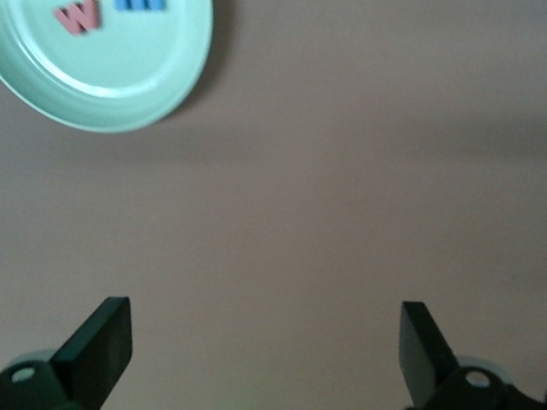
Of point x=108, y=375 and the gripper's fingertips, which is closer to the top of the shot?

The gripper's fingertips are closer to the top edge than point x=108, y=375.

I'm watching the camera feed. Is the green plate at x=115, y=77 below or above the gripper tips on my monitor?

The green plate at x=115, y=77 appears above the gripper tips in the picture.

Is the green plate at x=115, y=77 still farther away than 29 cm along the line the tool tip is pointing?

no

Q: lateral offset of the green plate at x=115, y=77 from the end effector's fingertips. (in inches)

Close to 5.4 in to the left.

